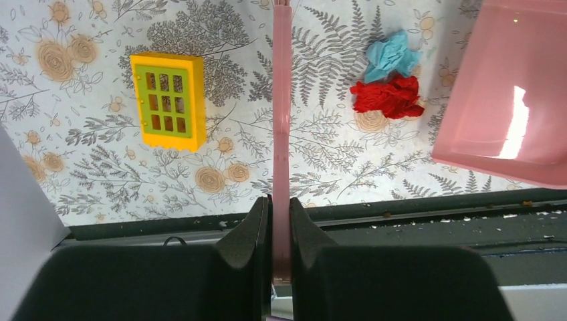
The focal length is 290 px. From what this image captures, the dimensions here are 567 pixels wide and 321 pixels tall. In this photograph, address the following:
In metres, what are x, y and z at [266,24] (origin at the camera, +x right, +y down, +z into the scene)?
(-0.018, -0.139, 0.286)

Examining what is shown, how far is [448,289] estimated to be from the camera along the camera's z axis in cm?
3.1

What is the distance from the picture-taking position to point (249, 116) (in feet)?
1.084

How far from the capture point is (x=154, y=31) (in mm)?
300

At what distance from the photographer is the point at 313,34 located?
11.24 inches

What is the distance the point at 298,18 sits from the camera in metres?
0.281

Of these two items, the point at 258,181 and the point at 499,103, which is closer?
the point at 499,103

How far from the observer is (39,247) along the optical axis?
0.442 metres

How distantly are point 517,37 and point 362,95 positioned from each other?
146mm

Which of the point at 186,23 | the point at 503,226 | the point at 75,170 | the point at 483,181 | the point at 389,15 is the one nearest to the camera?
the point at 389,15

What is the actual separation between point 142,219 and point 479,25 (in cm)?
46.5

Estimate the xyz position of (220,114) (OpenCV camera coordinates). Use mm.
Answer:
(-74, -57, 333)

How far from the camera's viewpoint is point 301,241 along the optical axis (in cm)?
8.5

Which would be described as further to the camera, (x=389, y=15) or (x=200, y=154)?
(x=200, y=154)

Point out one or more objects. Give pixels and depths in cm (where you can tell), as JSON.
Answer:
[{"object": "pink brush", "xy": [281, 100], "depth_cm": 12.1}, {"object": "yellow window brick", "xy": [168, 100]}, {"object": "black rail", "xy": [401, 221], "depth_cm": 37.3}]

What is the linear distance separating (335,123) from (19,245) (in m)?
0.484

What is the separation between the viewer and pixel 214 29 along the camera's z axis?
293 millimetres

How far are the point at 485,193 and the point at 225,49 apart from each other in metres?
0.346
